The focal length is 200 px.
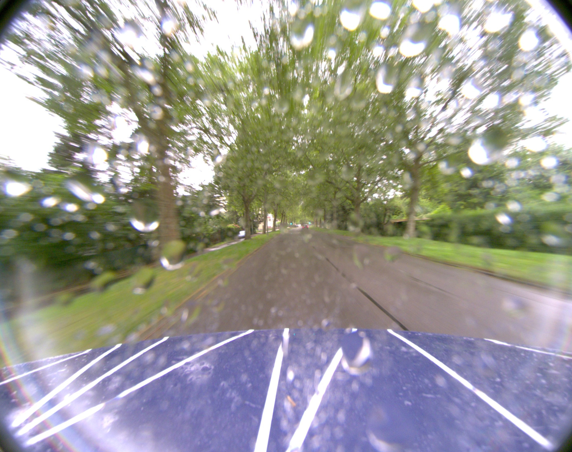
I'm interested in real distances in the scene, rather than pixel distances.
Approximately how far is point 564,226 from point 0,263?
23.5m

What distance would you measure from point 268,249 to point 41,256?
34.3ft

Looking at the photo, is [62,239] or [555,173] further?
[555,173]

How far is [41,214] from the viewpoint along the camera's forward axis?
8503 mm

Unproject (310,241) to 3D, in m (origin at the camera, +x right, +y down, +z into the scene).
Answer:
(2.13, 1.21, 18.19)

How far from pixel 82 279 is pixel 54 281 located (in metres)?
1.23

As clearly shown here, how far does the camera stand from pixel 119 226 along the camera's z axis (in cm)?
1372

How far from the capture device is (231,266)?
25.7 feet

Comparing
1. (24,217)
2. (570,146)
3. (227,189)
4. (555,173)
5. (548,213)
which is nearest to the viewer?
(24,217)

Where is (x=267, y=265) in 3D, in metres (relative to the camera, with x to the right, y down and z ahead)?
(-0.81, 1.57, 8.36)

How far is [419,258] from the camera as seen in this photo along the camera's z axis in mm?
8386

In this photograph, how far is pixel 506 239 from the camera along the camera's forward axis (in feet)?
40.1

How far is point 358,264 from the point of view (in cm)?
794

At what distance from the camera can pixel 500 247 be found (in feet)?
42.3

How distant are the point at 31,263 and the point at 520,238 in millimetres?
23639

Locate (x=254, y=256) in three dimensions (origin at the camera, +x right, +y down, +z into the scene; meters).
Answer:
(-1.82, 1.55, 11.16)

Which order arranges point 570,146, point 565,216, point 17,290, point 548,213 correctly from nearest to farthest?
point 17,290, point 565,216, point 548,213, point 570,146

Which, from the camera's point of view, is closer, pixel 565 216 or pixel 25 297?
pixel 25 297

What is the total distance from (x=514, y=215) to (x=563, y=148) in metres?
64.8

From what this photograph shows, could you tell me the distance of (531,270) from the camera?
522 cm

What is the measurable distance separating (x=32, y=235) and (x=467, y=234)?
996 inches

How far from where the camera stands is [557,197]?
46.9 ft

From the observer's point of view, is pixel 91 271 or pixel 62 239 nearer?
pixel 62 239
